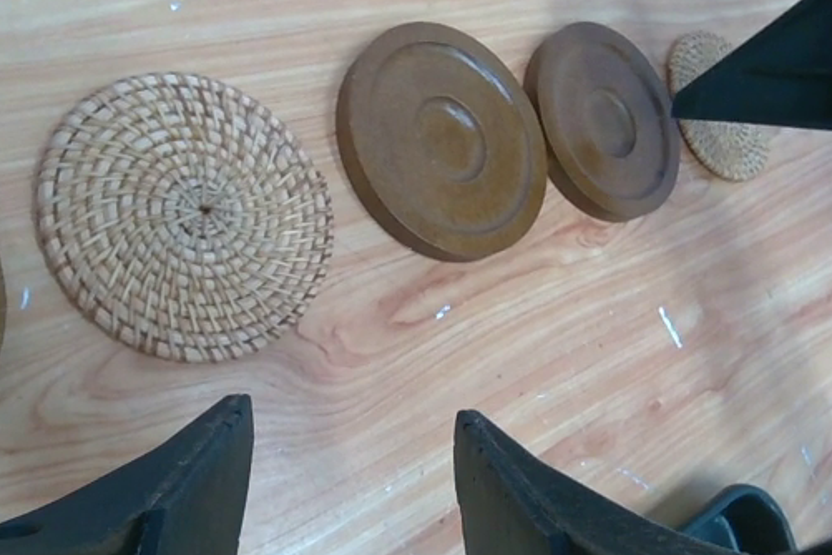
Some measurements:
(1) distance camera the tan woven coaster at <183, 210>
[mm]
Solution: 231
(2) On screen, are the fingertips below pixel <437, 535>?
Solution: no
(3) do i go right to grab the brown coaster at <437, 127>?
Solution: yes
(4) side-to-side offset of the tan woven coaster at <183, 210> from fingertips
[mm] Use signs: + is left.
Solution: 62
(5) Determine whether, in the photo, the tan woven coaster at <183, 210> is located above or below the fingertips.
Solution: above
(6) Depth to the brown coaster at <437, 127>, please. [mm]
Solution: 290
